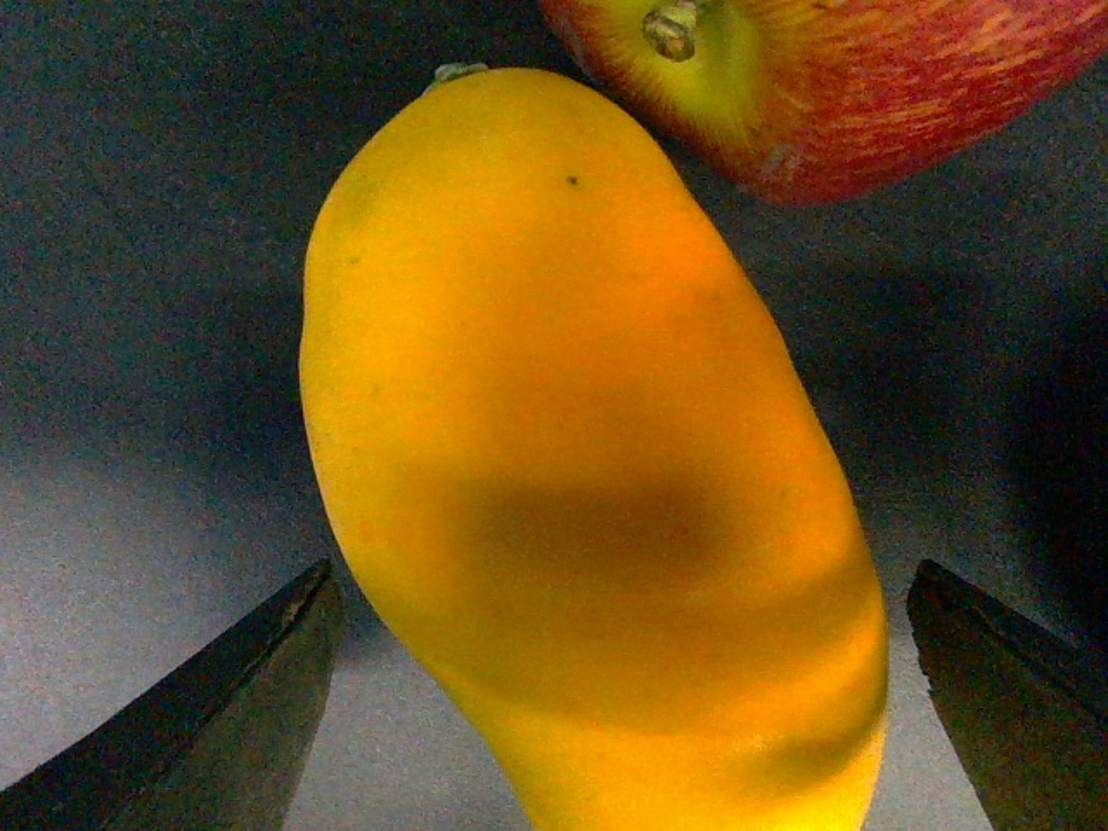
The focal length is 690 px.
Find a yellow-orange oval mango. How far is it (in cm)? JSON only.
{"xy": [589, 435], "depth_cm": 7.2}
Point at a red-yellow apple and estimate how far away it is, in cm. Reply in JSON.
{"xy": [849, 89], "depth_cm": 6.8}
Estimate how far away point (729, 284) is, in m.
0.079
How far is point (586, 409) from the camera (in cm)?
7.2
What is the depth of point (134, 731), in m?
0.066
